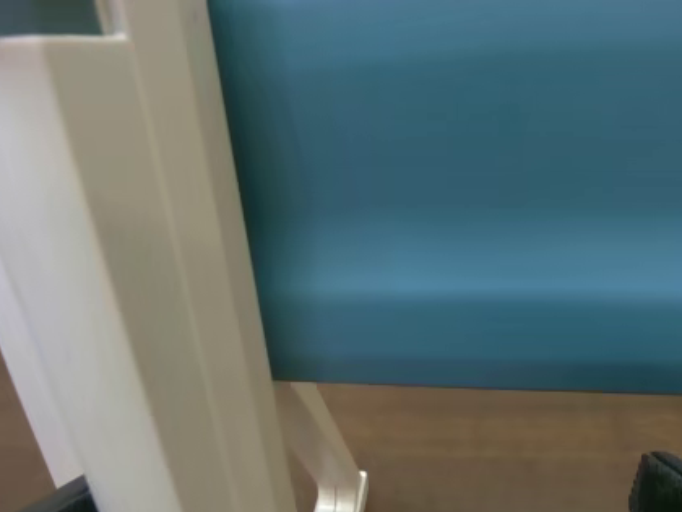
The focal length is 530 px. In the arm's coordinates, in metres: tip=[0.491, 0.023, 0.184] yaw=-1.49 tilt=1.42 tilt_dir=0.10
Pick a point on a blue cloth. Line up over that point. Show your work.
Blue cloth: at (577, 189)
Where the gripper would land: below the picture
Offset right in the picture ≈ 0.033 m
Offset up in the picture ≈ 0.012 m
Picture right, in the arm's axes = (cos(yaw), sin(yaw)) = (cos(-1.49), sin(-1.49)) = (0.081, -0.997)
Picture up, in the arm's axes = (-sin(yaw), cos(yaw)) = (0.997, 0.081)
Move = offset right × picture right + offset up × picture up = 0.033 × (0.081, -0.997) + 0.012 × (0.997, 0.081) = (0.015, -0.032) m
New position = tip + move = (0.491, 0.023) + (0.015, -0.032) = (0.506, -0.009) m
Length of the move = √(0.015² + (-0.032)²) = 0.035 m
Lined up to begin with (within 0.02 m)? 0.035 ≥ 0.02, so no
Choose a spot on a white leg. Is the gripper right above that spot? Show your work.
White leg: at (314, 438)
Where the gripper would land: below the picture
Offset right in the picture ≈ -0.054 m
Offset up in the picture ≈ 0.103 m
Picture right, in the arm's axes = (cos(yaw), sin(yaw)) = (cos(-1.49), sin(-1.49)) = (0.081, -0.997)
Picture up, in the arm's axes = (-sin(yaw), cos(yaw)) = (0.997, 0.081)
Move = offset right × picture right + offset up × picture up = -0.054 × (0.081, -0.997) + 0.103 × (0.997, 0.081) = (0.098, 0.062) m
New position = tip + move = (0.491, 0.023) + (0.098, 0.062) = (0.589, 0.085) m
Length of the move = √(0.098² + 0.062²) = 0.116 m
Lined up (within 0.02 m)? 0.116 ≥ 0.02, so no
